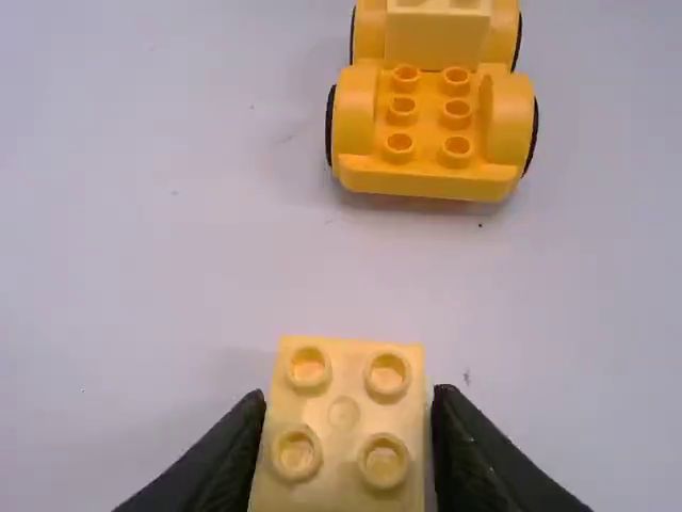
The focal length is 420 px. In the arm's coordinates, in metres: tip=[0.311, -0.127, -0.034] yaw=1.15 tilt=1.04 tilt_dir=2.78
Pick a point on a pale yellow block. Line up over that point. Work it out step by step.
Pale yellow block: at (342, 414)
Going straight down, the gripper lands at: (352, 411)
Gap right in the image ≈ 0.000 m
Gap up in the image ≈ -0.004 m
Image right, in the arm's axes = (cos(yaw), sin(yaw)) = (cos(1.15), sin(1.15)) = (0.408, 0.913)
Image up, in the arm's axes = (-sin(yaw), cos(yaw)) = (-0.913, 0.408)
Move = gap right × image right + gap up × image up = 0.000 × (0.408, 0.913) + (-0.004) × (-0.913, 0.408) = (0.004, -0.002) m
New position = tip + move = (0.311, -0.127) + (0.004, -0.002) = (0.315, -0.129) m
Length of the move = √(0.004² + (-0.002)²) = 0.004 m
Lined up to begin with (within 0.02 m)? 0.004 < 0.02, so yes
